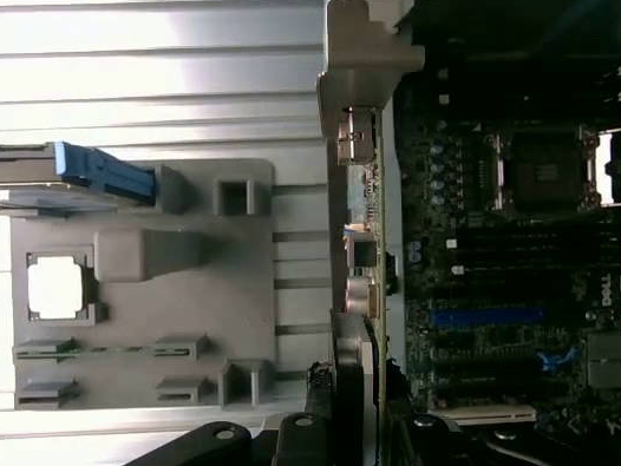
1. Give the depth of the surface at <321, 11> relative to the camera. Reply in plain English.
The distance from the camera to the surface at <321, 11> comes out to 0.401 m.
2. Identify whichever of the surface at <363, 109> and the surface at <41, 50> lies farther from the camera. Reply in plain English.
Of the surface at <363, 109> and the surface at <41, 50>, the camera is farther from the surface at <41, 50>.
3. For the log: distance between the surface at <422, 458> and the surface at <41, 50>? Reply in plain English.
The surface at <422, 458> and the surface at <41, 50> sit about 0.455 m from each other.
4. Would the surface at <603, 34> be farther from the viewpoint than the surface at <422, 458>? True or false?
True
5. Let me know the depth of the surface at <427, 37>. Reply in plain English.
The z-distance from the camera to the surface at <427, 37> is 0.327 m.
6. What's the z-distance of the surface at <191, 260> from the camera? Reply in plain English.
The surface at <191, 260> appears at a camera distance of 0.375 m.
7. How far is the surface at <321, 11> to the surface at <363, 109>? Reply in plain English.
A string stretched from the surface at <321, 11> to the surface at <363, 109> would measure 0.301 m.
